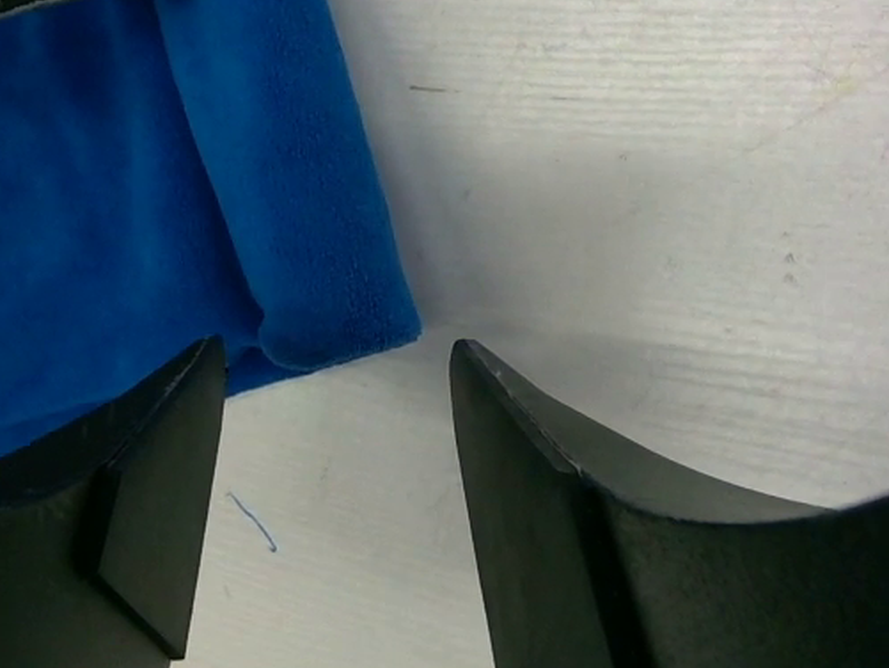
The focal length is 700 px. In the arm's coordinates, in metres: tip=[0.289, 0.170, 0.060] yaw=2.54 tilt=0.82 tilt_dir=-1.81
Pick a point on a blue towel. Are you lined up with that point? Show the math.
Blue towel: at (22, 206)
Where the gripper would land, going straight down: (348, 348)
Offset right in the image: about -0.115 m
Offset up in the image: about 0.029 m
Image right, in the arm's axes = (cos(yaw), sin(yaw)) = (cos(2.54), sin(2.54)) = (-0.824, 0.566)
Image up, in the arm's axes = (-sin(yaw), cos(yaw)) = (-0.566, -0.824)
Move = offset right * image right + offset up * image up = -0.115 * (-0.824, 0.566) + 0.029 * (-0.566, -0.824) = (0.078, -0.089) m
Target = tip + move = (0.289, 0.170) + (0.078, -0.089) = (0.367, 0.081) m
Length of the move = sqrt(0.078^2 + (-0.089)^2) = 0.118 m
Lined up (within 0.02 m)? 0.118 >= 0.02, so no
